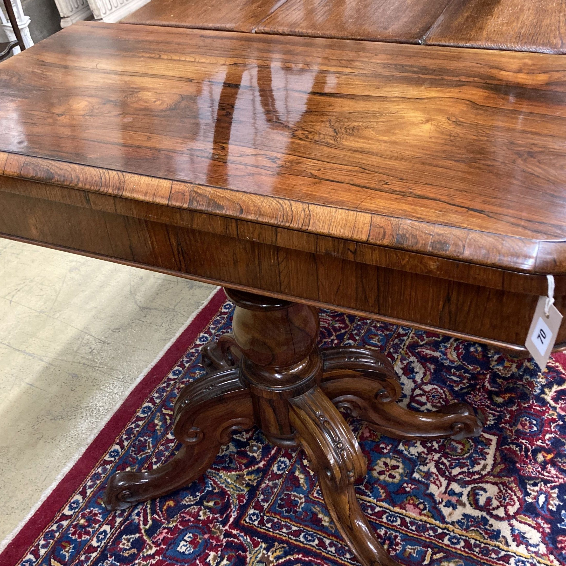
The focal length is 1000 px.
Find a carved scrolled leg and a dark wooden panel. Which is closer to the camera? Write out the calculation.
Carved scrolled leg: pixel (382, 394), depth ≈ 158.3 cm
Dark wooden panel: pixel (258, 264), depth ≈ 113.0 cm
Comparison: 113.0 < 158.3
Closer: dark wooden panel
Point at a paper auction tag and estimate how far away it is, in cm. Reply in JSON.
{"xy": [543, 331], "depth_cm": 101.2}
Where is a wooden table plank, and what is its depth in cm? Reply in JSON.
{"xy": [316, 138], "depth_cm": 117.5}
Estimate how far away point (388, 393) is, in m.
1.583
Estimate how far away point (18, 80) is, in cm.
140.7
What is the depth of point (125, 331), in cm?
201.8
